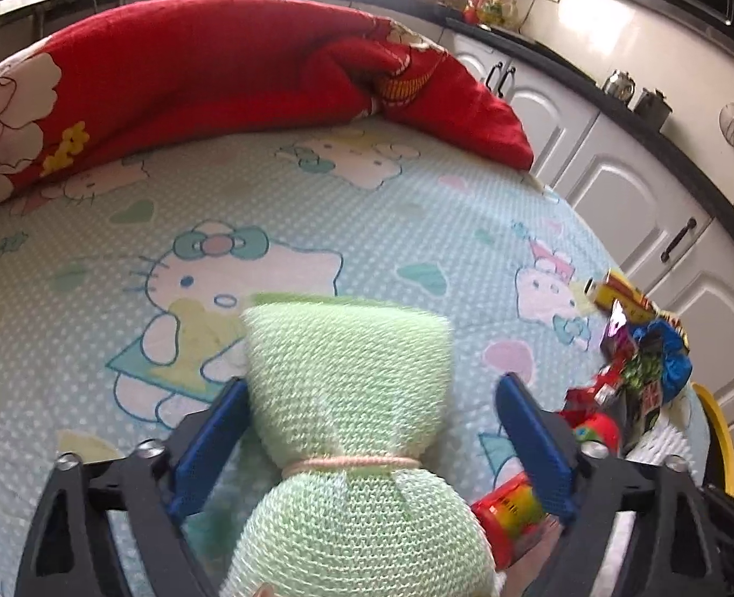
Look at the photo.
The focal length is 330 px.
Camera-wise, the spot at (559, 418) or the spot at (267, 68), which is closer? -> the spot at (559, 418)
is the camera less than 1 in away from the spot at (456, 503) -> no
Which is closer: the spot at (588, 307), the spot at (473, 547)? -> the spot at (473, 547)
